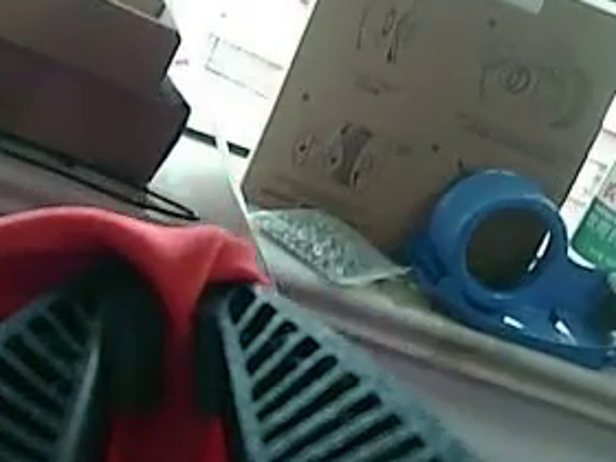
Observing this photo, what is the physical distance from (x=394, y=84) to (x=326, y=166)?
0.164 feet

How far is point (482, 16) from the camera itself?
0.454m

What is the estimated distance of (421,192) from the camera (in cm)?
48.6

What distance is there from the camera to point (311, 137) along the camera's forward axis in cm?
47.0

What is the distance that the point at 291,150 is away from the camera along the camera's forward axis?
47.1cm

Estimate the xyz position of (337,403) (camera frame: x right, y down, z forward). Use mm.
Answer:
(3, 17, 102)

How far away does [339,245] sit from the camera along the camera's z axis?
0.475m

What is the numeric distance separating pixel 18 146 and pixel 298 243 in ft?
0.434

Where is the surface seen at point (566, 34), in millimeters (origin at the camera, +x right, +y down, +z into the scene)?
(117, -90, 461)

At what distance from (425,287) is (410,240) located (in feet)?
0.079

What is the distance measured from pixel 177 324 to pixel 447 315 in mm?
368

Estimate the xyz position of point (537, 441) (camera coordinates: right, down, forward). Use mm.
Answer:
(110, 100, 515)

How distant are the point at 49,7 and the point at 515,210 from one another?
23.9 cm

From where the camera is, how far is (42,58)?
0.406 m

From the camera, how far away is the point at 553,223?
490 mm

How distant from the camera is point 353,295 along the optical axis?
1.484ft

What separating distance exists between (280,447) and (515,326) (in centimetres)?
41.0

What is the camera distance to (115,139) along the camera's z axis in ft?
1.390
